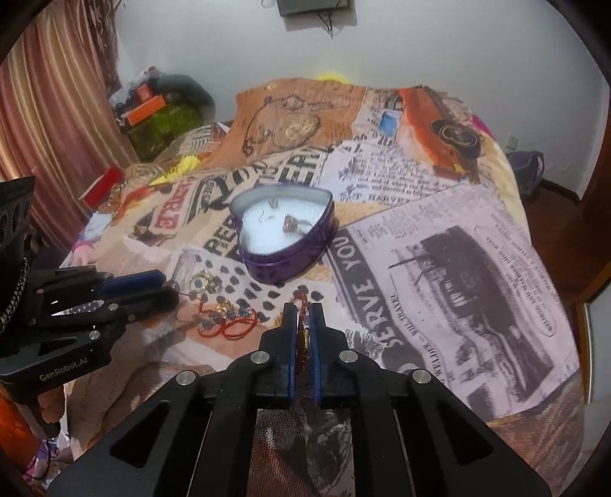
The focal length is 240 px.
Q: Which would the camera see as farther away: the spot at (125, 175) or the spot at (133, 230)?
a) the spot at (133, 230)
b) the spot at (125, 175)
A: b
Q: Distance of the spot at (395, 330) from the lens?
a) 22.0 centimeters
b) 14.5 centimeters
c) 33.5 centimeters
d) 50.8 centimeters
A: b
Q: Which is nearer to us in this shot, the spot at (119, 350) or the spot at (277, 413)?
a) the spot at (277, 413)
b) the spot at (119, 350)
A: a
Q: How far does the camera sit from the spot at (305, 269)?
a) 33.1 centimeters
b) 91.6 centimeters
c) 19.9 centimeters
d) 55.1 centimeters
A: c
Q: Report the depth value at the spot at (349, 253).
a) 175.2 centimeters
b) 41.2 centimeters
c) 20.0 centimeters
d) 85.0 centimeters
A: c
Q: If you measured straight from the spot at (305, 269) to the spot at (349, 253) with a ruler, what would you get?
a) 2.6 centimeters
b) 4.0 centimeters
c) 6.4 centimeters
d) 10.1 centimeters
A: b
